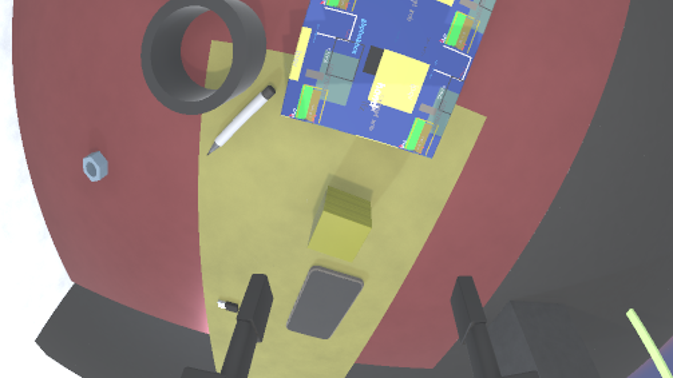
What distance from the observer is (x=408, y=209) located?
0.304 meters

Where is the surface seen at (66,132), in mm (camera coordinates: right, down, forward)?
(-361, -80, 283)

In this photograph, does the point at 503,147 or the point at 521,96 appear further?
the point at 503,147

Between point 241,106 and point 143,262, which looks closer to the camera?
point 241,106

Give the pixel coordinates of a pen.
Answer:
[242,116]

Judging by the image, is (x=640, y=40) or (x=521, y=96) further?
(x=640, y=40)

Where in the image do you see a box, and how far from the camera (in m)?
(388, 51), 0.203 m

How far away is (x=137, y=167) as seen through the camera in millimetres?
302

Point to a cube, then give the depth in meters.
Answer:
[340, 225], 0.264 meters

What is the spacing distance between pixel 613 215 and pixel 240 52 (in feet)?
5.182

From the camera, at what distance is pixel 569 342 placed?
1022mm

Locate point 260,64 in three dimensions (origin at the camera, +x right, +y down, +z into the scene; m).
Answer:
(-0.065, -0.105, 0.235)

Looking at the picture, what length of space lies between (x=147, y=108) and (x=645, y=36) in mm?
1477

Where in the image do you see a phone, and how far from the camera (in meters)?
(323, 302), 0.372 meters

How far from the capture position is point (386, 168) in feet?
0.934

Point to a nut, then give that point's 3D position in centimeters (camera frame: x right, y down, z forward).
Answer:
(99, 163), at (-28.9, -3.5, 28.8)

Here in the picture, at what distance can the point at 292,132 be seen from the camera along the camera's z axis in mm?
274

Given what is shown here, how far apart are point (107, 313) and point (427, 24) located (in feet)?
8.148

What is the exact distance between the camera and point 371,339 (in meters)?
0.425

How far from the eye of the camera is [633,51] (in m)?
0.636

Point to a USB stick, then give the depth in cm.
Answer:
[228,306], 39.6 cm

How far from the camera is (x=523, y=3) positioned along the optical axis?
194 millimetres

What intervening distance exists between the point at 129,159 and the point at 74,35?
0.566 feet
